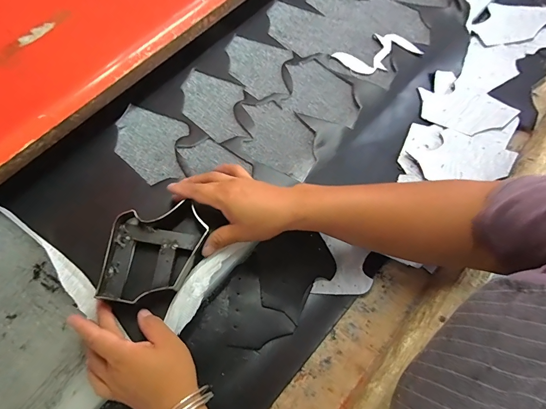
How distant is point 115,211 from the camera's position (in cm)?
42.7

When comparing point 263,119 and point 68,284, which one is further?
point 263,119

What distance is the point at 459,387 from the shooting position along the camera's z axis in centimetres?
22.6

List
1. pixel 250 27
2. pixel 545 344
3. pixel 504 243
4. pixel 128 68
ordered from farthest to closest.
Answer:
pixel 250 27 > pixel 128 68 > pixel 504 243 > pixel 545 344

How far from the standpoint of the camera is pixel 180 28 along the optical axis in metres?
0.468

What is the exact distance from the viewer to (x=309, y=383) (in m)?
0.386

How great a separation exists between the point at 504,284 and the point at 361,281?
18.8cm

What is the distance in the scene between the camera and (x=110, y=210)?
0.427m

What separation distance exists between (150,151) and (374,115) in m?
0.337

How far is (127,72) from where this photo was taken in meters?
0.431

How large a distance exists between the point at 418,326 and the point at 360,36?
18.05 inches

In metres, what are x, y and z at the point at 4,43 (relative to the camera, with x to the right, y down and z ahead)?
(-0.267, -0.160, 0.311)

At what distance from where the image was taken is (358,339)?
40.9 centimetres

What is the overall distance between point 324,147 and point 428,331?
260mm

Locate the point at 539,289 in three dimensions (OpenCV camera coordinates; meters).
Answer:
(0.168, 0.054, 0.229)

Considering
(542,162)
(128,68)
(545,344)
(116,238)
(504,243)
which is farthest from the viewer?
(542,162)

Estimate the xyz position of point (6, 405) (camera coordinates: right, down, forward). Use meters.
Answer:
(-0.283, 0.214, 0.332)

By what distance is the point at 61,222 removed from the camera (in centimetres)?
41.5

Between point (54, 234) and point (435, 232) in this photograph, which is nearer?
point (435, 232)

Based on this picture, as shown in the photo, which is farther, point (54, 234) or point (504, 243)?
point (54, 234)

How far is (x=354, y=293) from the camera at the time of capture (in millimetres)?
426

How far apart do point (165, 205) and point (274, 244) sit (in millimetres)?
153

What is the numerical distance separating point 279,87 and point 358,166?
0.172m
